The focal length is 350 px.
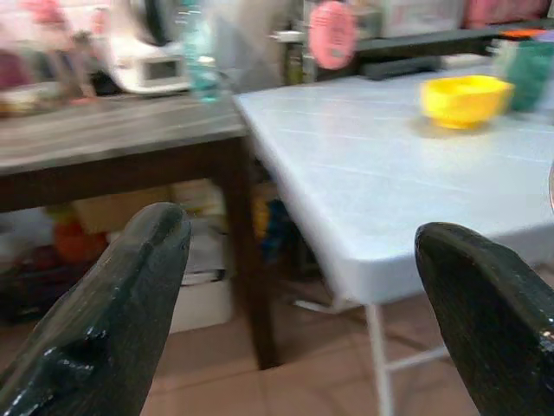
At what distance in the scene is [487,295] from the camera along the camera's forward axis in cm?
7.1

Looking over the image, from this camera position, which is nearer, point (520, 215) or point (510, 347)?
point (510, 347)

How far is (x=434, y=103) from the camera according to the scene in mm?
471

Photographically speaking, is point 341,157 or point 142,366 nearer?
point 142,366

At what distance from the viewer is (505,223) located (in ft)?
0.910

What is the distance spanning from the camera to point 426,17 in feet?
3.016

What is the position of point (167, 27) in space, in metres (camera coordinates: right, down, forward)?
(-0.294, -0.466, 0.919)

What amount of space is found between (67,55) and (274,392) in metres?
1.067

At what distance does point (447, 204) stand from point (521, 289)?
0.870 feet

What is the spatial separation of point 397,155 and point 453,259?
0.363m

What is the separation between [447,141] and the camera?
45.0cm

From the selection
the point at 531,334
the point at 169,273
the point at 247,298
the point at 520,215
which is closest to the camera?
the point at 531,334

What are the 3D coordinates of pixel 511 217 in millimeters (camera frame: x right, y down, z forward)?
(186, 10, 284)

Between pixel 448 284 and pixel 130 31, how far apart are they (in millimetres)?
1084

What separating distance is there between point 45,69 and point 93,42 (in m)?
0.177

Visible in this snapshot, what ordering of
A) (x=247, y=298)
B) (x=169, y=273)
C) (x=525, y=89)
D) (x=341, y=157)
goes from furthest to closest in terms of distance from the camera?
1. (x=247, y=298)
2. (x=525, y=89)
3. (x=341, y=157)
4. (x=169, y=273)

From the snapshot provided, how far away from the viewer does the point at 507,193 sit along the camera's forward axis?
31.9 cm

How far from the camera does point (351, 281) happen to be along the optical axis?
0.268m

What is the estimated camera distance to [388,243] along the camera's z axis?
0.266 m

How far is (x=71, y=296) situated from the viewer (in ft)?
0.203

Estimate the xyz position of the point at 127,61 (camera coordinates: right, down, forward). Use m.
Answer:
(-0.400, -0.379, 0.923)

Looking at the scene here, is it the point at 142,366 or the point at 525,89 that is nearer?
the point at 142,366
